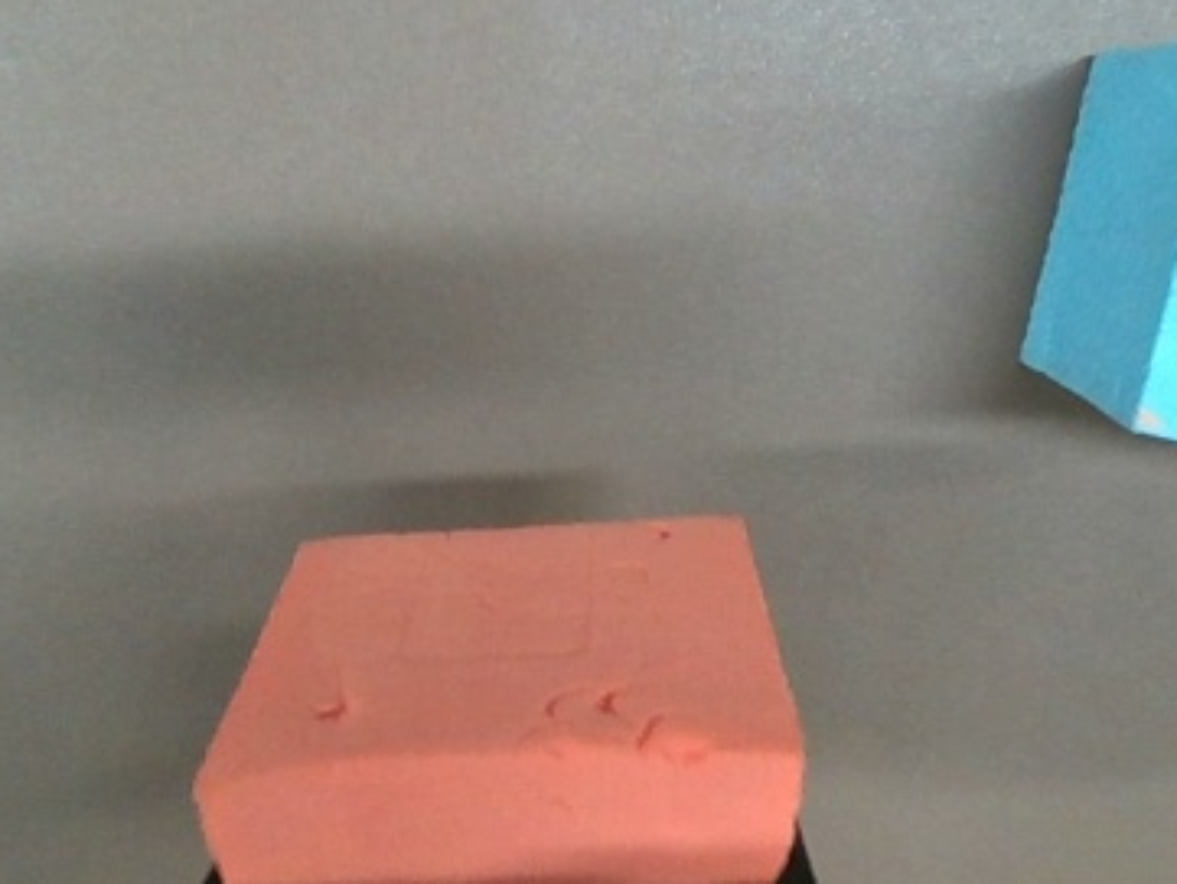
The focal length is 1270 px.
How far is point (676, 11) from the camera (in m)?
0.231
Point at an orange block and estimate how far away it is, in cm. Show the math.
Position in the image: (500, 781)
Endpoints: (210, 844), (790, 844)
Apparent size = 790 - 210 = 580 px
Physical size ≈ 5.9 cm
Depth = focal length × physical size / apparent size = 1270 × 5.9 / 580 = 12.9 cm
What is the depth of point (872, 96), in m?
0.232
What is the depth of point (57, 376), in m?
0.250
